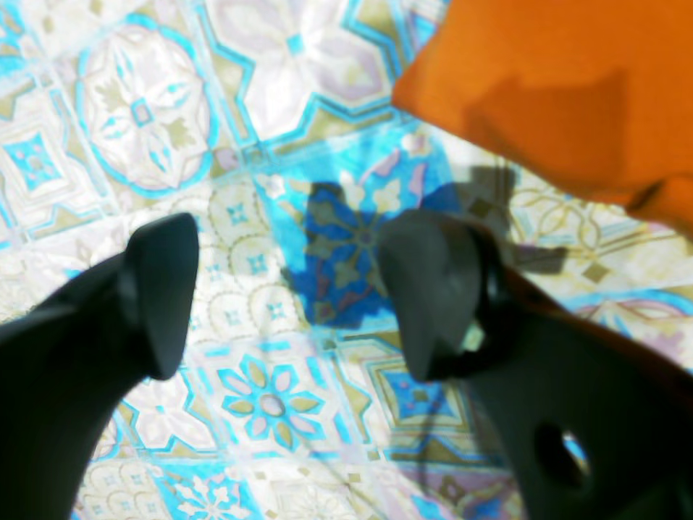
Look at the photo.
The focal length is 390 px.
Query: Give the depth of pixel column 378, row 87 relative to the camera.
Result: around 0.176 metres
Query: camera distance: pixel column 217, row 208 less than pixel column 518, row 138?
Result: no
Query: How far does the camera sit from pixel column 272, row 372?
Result: around 0.238 metres
